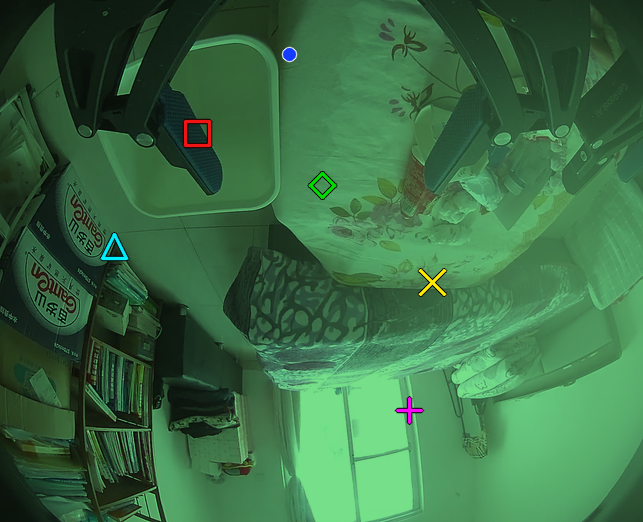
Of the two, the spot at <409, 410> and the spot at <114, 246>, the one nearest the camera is the spot at <114, 246>.
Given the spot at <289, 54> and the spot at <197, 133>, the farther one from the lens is the spot at <289, 54>.
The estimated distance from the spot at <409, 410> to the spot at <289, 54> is 299 centimetres.
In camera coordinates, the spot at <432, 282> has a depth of 57 centimetres.
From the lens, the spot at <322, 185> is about 31 centimetres away.
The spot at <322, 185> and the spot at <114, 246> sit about 86 centimetres from each other.
